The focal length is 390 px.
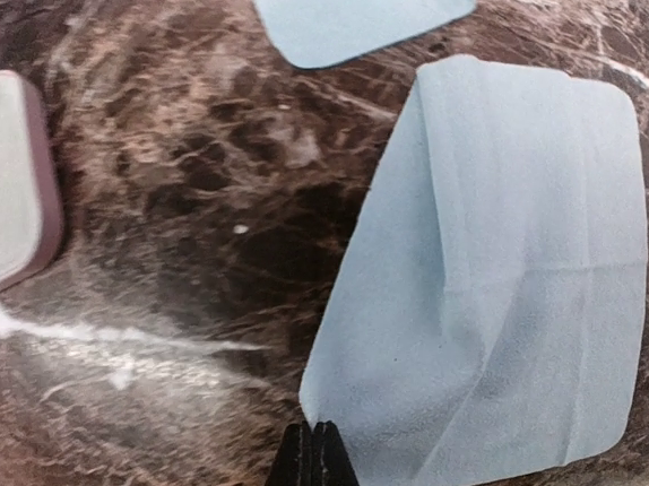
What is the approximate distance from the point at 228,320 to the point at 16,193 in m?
0.09

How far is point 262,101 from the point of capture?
0.10m

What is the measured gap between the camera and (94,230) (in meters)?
0.10

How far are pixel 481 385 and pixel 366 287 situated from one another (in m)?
0.04

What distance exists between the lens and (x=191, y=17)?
0.336ft

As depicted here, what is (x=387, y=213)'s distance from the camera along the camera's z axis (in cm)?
10.3

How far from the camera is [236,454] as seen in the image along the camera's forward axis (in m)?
0.10

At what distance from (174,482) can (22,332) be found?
73 mm

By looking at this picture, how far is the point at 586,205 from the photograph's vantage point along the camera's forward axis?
0.332ft

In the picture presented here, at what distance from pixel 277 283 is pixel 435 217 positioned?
0.151 ft

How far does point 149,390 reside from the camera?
4.08 inches

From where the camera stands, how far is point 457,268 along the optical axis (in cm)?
10.0

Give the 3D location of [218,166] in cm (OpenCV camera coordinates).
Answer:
(-2.9, -2.1, 10.3)

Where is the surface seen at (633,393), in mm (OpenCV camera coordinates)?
(114, 55, 103)

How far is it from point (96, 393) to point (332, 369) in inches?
3.01

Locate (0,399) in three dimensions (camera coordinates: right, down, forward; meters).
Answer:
(-0.122, 0.060, 0.102)

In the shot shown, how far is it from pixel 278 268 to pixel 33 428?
11.2cm

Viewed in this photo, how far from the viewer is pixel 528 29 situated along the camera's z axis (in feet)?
0.34
